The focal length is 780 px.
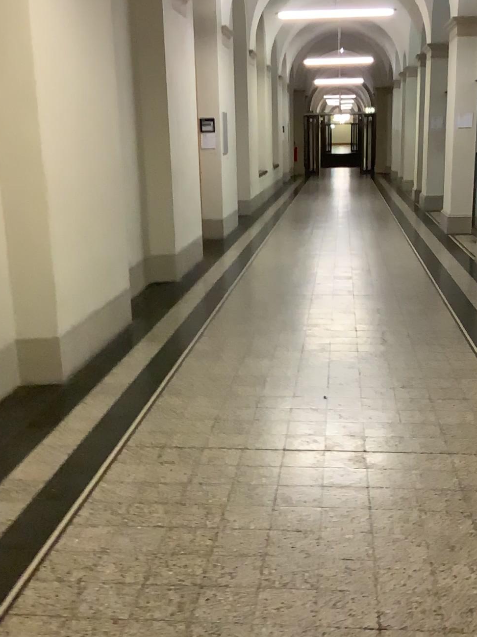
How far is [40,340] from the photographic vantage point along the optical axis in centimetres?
492

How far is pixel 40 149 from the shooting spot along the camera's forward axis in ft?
15.5

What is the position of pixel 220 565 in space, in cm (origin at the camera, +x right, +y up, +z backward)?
(-6, -89, -281)

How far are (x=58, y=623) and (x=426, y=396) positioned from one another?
2651 millimetres

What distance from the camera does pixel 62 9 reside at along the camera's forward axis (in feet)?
16.1

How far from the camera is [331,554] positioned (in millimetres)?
2869

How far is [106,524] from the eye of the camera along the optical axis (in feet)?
10.3

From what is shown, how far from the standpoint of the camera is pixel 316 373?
16.2ft

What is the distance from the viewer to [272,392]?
464 cm

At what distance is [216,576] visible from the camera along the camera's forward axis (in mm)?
2745

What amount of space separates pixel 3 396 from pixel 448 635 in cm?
317

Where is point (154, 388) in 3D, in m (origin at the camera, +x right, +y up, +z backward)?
(-0.50, -0.42, -4.73)

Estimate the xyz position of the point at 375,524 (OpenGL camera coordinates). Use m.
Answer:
(0.54, -0.81, -3.07)

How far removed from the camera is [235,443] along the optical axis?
3.92m
